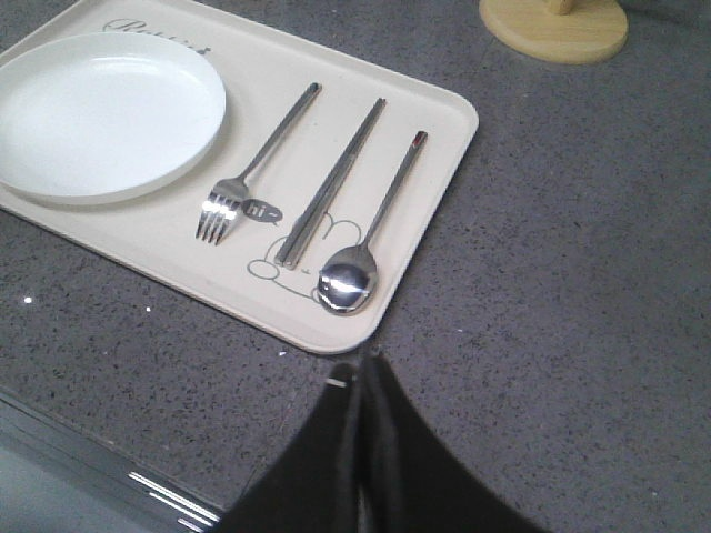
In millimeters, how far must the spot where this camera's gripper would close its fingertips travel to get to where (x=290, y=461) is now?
41

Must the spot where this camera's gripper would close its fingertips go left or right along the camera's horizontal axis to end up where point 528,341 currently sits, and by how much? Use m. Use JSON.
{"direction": "right", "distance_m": 0.109}

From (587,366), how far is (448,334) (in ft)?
0.284

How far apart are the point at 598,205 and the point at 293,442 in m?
0.396

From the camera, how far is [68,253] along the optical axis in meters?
0.361

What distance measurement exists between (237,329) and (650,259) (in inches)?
11.50

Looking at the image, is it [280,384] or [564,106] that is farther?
[564,106]

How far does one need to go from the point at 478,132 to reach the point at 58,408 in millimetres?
361

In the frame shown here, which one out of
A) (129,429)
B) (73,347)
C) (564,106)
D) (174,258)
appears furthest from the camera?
(564,106)

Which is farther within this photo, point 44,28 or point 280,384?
point 44,28

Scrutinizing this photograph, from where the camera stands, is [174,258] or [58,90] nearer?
[174,258]

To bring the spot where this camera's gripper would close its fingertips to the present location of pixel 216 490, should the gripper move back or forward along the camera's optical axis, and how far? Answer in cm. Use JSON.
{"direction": "forward", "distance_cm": 16.8}

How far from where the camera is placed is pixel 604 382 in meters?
0.336

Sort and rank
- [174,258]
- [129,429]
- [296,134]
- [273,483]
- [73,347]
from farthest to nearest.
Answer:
1. [296,134]
2. [174,258]
3. [73,347]
4. [129,429]
5. [273,483]

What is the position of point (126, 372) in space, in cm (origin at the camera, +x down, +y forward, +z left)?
(6.9, 31.8, 13.0)

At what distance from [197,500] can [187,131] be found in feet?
0.884

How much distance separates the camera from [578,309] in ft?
1.196

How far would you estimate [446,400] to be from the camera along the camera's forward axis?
1.056 ft

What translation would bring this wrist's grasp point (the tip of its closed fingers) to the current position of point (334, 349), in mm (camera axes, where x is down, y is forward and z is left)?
(24, 205, 13)

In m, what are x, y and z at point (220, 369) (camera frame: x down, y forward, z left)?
(0.068, 0.323, 0.077)

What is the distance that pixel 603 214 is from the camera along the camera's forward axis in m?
0.415

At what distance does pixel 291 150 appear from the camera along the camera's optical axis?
0.429 meters

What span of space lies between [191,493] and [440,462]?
0.811 ft

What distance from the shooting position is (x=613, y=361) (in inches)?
13.54

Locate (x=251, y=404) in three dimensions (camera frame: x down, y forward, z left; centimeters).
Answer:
(8.6, 31.2, 5.7)

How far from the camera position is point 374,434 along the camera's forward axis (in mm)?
84

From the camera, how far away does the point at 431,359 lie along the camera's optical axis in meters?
0.336
